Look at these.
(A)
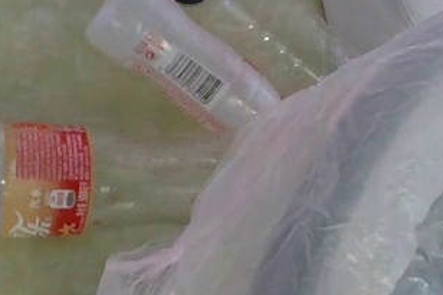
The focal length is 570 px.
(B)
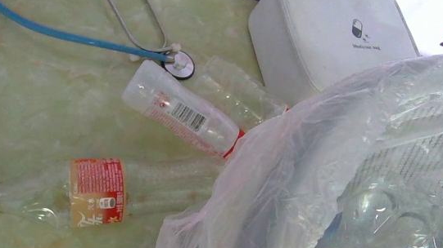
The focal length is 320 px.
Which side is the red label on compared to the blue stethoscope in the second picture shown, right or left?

left

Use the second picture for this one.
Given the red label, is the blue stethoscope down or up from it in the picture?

up

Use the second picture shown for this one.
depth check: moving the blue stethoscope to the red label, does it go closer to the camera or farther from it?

closer

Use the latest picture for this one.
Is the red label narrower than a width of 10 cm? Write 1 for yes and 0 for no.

1

